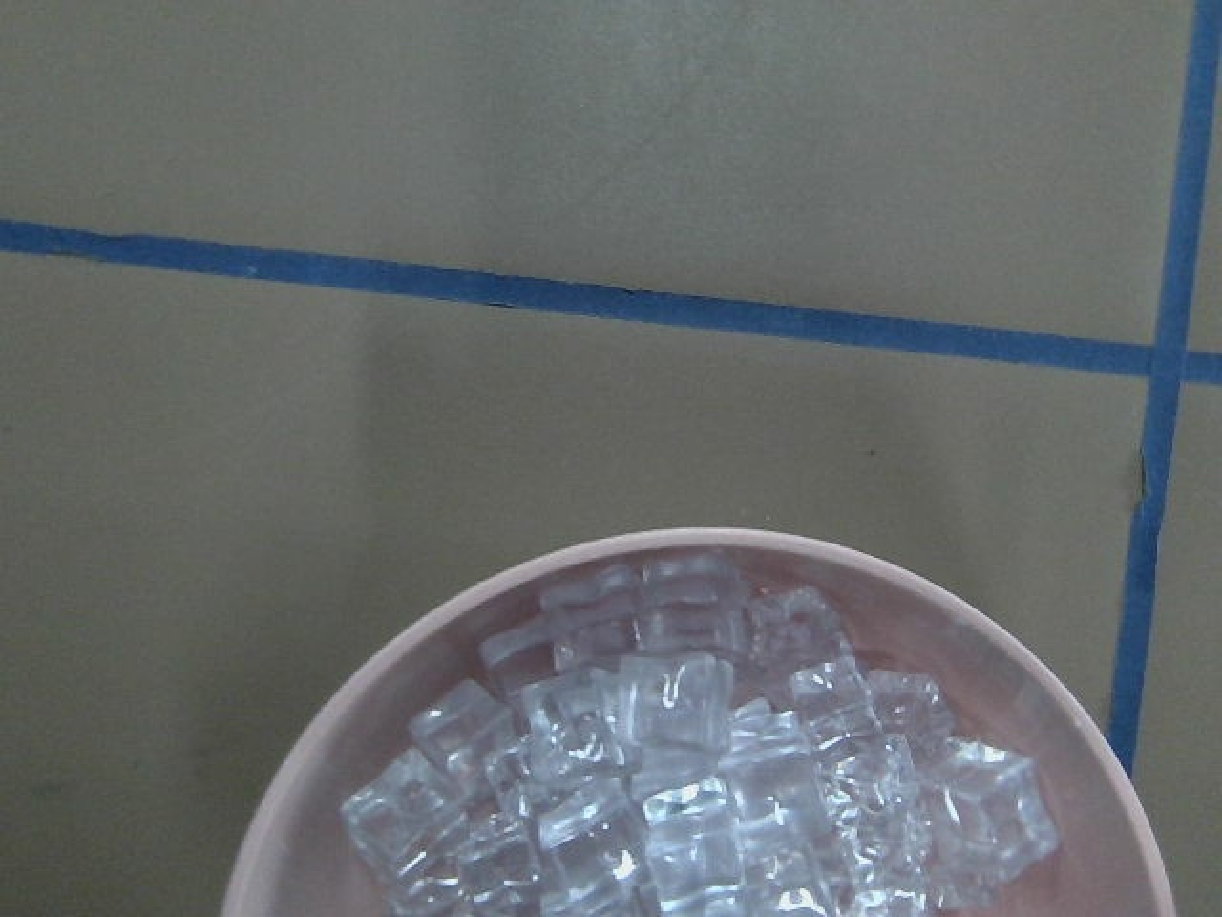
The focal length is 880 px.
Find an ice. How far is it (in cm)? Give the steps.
Location: (694, 591)
Endpoints: (644, 605), (743, 605)
Apparent size = 743 − 644 = 99 px
True size ≈ 2.5 cm
Depth = focal length × true size / apparent size = 880 × 2.5 / 99 = 22.2 cm
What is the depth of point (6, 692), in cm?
28.0
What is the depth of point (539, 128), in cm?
27.9
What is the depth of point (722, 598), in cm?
21.5
